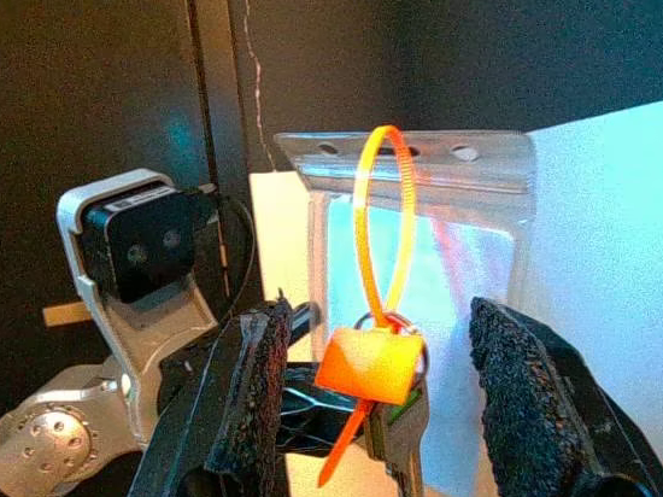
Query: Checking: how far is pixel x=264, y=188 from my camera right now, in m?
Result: around 0.680 meters
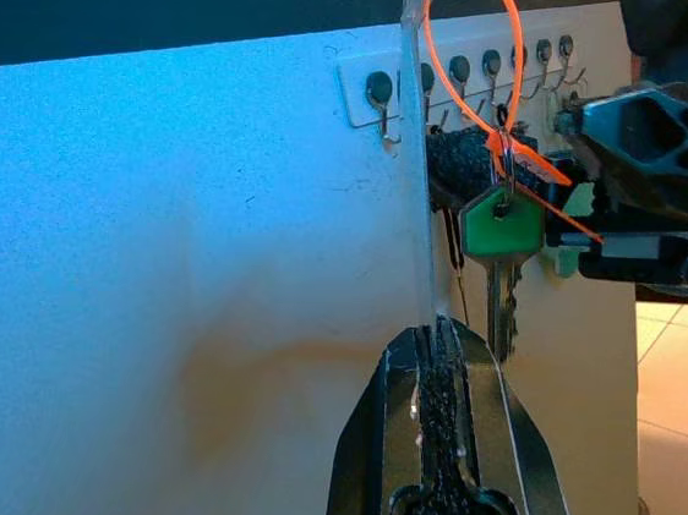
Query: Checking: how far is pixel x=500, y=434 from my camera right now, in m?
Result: around 0.074 meters
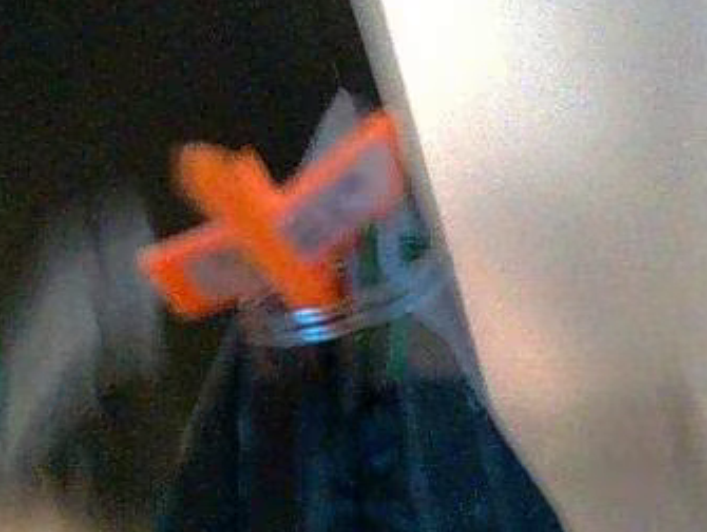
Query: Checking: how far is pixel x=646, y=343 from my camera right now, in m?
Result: around 0.821 meters
